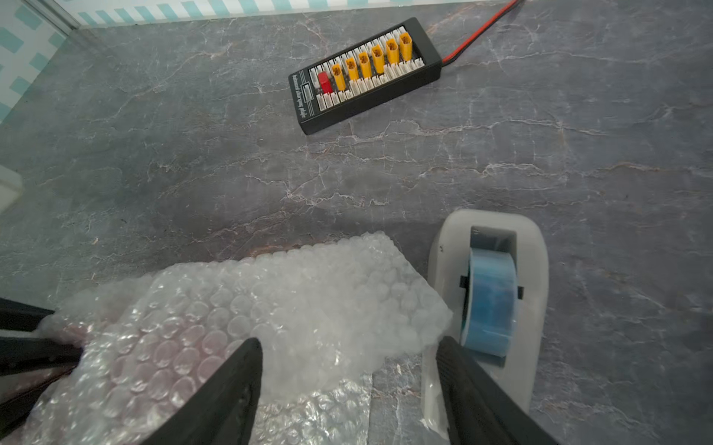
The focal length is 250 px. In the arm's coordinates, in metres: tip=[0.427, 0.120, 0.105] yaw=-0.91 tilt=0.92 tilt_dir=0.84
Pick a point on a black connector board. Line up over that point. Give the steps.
Black connector board: pixel (390, 63)
Where the gripper would land: (381, 349)
Error right in the picture: about 0.022 m
Error up in the picture: about 0.236 m
Picture right, in the arm's axes = (cos(yaw), sin(yaw)) = (cos(-0.91), sin(-0.91)) = (0.614, -0.790)
Picture up, in the arm's axes = (-sin(yaw), cos(yaw)) = (0.790, 0.614)
Move = error right * picture right + error up * picture up = 0.022 * (0.614, -0.790) + 0.236 * (0.790, 0.614) = (0.200, 0.128) m
Target = tip + move = (0.427, 0.120) + (0.200, 0.128) = (0.627, 0.248) m
Distance to move = sqrt(0.200^2 + 0.128^2) = 0.237 m
Already lined up (within 0.02 m)? 0.237 >= 0.02, so no
